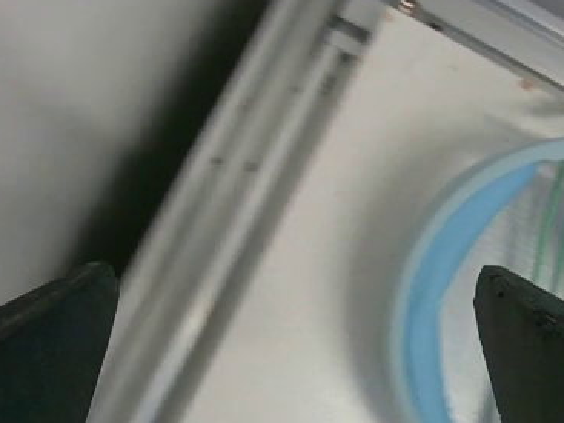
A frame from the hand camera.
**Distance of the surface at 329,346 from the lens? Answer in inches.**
11.9

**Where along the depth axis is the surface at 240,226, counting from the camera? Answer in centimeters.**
32.2

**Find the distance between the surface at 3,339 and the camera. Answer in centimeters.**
10.1

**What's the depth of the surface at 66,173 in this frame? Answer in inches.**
11.9

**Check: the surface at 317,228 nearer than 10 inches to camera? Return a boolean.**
false

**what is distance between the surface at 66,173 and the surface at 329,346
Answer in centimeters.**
15.7

